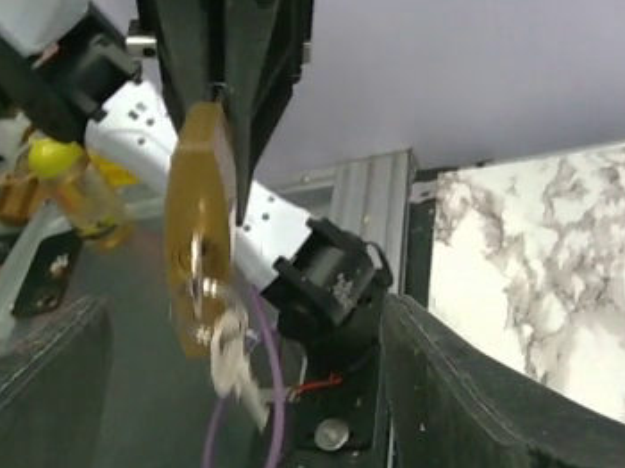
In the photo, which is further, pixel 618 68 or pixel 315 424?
pixel 618 68

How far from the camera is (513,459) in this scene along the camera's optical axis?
7.0cm

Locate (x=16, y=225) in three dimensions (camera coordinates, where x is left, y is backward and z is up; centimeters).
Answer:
(94.6, -219.3, 2.6)

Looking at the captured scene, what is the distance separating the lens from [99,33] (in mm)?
521

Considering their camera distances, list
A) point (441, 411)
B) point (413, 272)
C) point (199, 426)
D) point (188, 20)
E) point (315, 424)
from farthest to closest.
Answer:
point (413, 272), point (199, 426), point (315, 424), point (188, 20), point (441, 411)

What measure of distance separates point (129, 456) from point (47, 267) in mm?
361

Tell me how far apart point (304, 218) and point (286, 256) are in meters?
0.040

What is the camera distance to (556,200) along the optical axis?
0.722 metres

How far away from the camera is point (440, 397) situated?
0.100 meters

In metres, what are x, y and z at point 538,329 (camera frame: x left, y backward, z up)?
(-0.196, -0.622, -0.083)

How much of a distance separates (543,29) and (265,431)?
482mm

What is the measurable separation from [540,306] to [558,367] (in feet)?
0.214

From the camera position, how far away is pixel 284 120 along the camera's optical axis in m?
0.849

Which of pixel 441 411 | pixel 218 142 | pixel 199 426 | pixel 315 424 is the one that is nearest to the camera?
pixel 441 411

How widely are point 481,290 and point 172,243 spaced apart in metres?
0.544

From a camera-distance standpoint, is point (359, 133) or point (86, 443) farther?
point (359, 133)

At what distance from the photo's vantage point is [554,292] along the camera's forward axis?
2.112ft

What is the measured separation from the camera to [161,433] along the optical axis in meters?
0.679

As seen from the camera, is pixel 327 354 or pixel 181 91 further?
pixel 327 354

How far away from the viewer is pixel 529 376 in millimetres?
594

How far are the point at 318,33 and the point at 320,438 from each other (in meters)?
0.420

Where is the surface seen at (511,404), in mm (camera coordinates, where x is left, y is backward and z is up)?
(-24, -88, -21)

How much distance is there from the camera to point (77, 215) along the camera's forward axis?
2.903 feet
